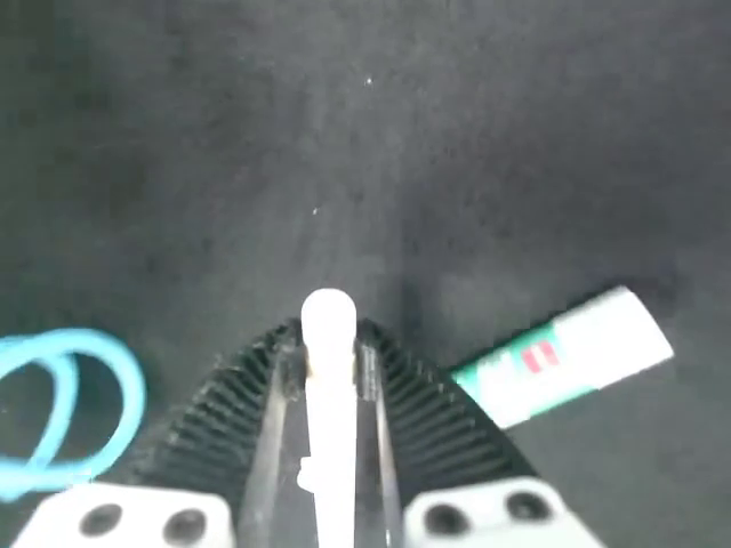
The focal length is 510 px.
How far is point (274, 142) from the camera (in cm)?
12.9
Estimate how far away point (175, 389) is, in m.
0.177
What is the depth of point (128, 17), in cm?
11.6
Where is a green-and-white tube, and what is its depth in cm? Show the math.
Pixel: (560, 357)
Edges: (543, 324), (578, 395)
Size in the image = √((578 − 543)² + (395 − 324)²) = 79 px
True size ≈ 2.1 cm
Distance = focal length × true size / size in the image = 510 × 2.1 / 79 = 13.6 cm
